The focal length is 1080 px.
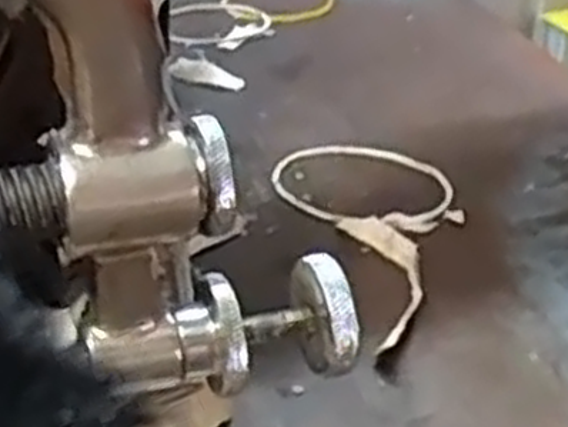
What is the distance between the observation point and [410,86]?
0.420 meters

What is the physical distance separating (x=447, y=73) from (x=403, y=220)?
0.123 meters

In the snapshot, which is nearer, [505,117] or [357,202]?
[357,202]

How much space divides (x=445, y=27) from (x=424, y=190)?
0.146 meters

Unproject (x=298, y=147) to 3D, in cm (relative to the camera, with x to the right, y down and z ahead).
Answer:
(0.5, -2.2, 37.2)

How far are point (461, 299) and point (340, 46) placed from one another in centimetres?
18.9

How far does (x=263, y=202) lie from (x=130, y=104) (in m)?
0.161

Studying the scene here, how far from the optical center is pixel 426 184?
34.7 cm

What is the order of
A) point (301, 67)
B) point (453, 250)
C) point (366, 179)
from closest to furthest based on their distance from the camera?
point (453, 250), point (366, 179), point (301, 67)

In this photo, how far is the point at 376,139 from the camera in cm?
37.7

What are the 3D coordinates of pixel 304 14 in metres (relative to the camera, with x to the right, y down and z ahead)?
(0.009, -0.089, 0.487)

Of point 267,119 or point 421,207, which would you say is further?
point 267,119

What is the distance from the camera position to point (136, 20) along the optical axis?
17.5 cm

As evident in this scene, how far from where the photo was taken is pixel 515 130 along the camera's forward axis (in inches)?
15.03

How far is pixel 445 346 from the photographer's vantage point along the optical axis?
272mm

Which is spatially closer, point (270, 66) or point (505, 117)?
point (505, 117)

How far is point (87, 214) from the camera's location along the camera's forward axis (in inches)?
7.32

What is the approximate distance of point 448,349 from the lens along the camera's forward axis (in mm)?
271

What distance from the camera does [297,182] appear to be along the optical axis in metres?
0.347

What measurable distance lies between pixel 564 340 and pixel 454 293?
0.106 feet

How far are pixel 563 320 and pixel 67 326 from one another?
0.445 ft

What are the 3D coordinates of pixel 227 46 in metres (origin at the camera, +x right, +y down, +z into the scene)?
(-0.024, -0.070, 0.454)

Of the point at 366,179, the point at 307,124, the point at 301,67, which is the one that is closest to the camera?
the point at 366,179
